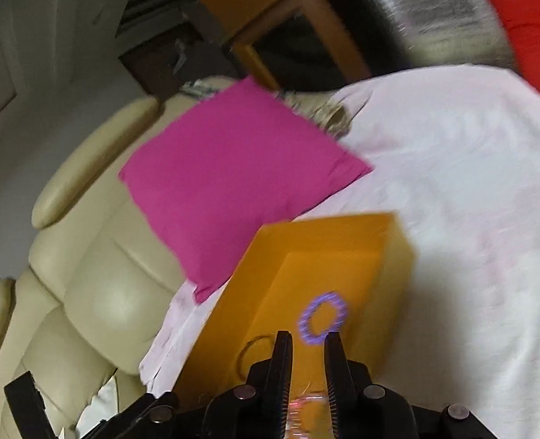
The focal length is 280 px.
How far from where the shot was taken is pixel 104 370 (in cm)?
56.9

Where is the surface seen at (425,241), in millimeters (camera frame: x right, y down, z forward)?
(167, 19, 262)

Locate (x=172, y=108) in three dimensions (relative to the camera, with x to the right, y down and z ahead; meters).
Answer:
(-0.321, -0.371, 0.812)

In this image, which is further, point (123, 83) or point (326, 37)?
point (123, 83)

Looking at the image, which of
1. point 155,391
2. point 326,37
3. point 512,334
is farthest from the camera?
point 326,37

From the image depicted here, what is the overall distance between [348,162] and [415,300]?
305mm

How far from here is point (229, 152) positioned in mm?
485

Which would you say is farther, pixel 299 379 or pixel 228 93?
pixel 228 93

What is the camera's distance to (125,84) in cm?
354.3

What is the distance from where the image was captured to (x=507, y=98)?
1.014 feet

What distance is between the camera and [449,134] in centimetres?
39.4

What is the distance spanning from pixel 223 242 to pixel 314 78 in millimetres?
713

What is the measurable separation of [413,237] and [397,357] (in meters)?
0.140

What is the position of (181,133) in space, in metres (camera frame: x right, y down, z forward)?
(-0.181, -0.178, 0.524)

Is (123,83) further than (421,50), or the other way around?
(123,83)

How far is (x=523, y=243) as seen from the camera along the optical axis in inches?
7.07

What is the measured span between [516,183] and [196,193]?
48.1cm

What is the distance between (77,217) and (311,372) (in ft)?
2.283

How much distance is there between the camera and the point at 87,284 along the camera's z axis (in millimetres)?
517

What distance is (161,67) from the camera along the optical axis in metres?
3.773

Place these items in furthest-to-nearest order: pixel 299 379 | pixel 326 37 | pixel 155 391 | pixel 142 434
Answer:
pixel 326 37 > pixel 155 391 > pixel 299 379 > pixel 142 434

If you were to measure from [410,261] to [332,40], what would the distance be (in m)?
0.772

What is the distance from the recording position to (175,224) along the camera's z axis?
0.467 metres
